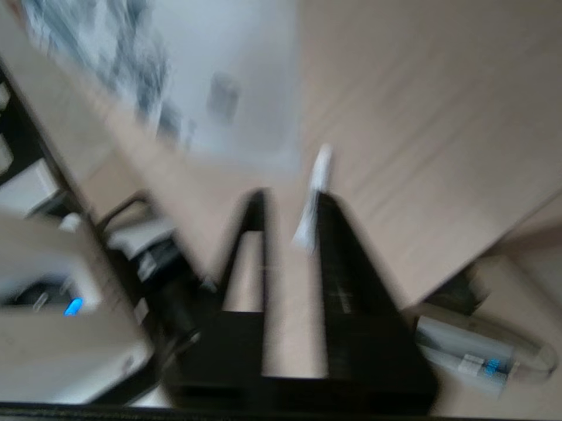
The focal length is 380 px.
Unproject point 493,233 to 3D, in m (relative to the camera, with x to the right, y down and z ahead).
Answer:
(0.149, 0.016, 0.273)

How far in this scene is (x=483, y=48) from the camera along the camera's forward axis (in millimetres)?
304

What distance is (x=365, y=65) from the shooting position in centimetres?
31.6

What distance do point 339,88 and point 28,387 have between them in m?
0.350

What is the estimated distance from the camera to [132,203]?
93.3cm

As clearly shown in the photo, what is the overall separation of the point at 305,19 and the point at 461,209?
205mm

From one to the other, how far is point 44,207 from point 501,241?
19.21 inches

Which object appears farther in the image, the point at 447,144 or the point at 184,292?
the point at 184,292

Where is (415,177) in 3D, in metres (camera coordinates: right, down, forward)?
(0.101, -0.025, 0.290)

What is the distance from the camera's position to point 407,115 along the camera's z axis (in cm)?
30.2

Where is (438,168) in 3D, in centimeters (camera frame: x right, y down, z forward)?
(11.7, -3.2, 28.9)

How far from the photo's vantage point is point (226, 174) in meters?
0.311

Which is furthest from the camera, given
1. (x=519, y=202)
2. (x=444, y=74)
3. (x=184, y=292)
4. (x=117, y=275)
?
(x=184, y=292)

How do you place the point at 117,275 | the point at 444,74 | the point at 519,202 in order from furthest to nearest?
the point at 117,275 → the point at 444,74 → the point at 519,202

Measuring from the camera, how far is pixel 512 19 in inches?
12.00

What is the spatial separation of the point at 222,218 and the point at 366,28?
202 mm

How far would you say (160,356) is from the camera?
0.426m

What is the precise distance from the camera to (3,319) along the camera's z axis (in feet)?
0.818

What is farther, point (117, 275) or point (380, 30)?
point (117, 275)

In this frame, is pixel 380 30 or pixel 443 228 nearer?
pixel 443 228

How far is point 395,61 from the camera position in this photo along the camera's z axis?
0.313 m

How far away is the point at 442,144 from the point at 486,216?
0.062 meters

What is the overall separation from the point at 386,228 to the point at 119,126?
0.824 feet
